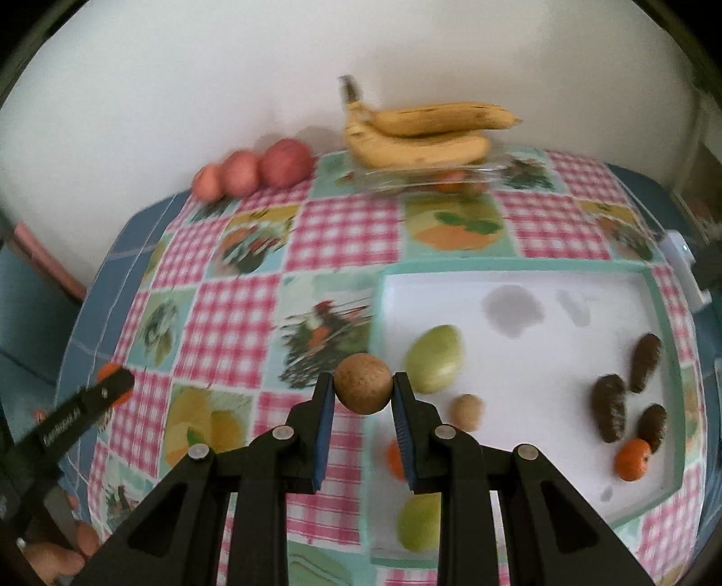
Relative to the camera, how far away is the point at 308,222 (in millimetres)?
318

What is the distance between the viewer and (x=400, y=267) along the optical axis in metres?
0.23

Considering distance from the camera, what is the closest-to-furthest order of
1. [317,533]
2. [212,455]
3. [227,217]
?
[212,455] < [317,533] < [227,217]

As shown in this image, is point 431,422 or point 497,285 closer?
point 431,422

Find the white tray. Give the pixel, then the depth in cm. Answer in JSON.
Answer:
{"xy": [514, 275], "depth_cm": 21.8}

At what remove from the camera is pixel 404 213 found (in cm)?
29.6

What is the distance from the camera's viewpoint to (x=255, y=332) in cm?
26.3

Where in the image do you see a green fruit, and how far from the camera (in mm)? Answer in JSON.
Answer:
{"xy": [434, 358], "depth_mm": 176}

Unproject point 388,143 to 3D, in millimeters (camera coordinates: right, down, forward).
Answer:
(31, -179, 258)

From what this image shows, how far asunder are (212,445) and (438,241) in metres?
0.30

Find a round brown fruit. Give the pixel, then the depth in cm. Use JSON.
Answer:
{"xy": [363, 388], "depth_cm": 11.1}

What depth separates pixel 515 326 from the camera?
207 millimetres

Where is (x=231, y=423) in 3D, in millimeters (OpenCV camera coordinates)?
(-118, 104, 221)

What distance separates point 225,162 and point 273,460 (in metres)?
0.44

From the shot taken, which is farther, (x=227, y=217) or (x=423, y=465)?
(x=227, y=217)

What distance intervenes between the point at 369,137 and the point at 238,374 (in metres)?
0.28

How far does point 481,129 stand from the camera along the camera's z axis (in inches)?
10.03

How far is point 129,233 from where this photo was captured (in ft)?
1.57

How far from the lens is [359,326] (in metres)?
0.24

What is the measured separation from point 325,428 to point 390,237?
0.744 ft
